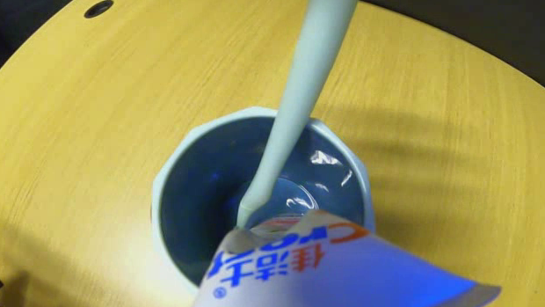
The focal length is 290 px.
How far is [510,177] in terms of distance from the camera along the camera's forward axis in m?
0.220

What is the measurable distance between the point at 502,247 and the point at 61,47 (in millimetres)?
615

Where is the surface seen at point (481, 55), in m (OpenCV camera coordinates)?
(0.284, -0.157, 0.289)

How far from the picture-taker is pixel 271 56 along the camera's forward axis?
28.0cm

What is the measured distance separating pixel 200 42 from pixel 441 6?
1.019 feet

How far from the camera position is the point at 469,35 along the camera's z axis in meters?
0.291

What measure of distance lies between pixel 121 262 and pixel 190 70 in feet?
0.717

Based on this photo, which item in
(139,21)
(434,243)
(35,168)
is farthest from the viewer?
(139,21)

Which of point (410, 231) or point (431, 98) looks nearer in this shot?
point (410, 231)

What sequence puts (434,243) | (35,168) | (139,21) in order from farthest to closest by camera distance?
(139,21)
(35,168)
(434,243)

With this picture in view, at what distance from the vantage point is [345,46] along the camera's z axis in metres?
0.288

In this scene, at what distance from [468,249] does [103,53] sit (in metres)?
0.466

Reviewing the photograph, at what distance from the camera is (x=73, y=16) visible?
34.1cm

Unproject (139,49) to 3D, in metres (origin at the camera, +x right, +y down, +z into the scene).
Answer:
(-0.157, -0.142, 0.291)

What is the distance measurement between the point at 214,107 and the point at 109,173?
0.120 metres

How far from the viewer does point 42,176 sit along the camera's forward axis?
8.94 inches

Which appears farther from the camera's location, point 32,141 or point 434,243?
point 32,141

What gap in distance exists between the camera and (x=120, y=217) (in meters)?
0.215

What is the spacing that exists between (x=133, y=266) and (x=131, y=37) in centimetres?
30.1

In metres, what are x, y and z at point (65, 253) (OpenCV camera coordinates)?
(-0.195, 0.103, 0.198)

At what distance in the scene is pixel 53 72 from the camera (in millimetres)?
286

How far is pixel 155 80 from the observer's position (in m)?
0.271

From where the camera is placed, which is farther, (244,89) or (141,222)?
(244,89)
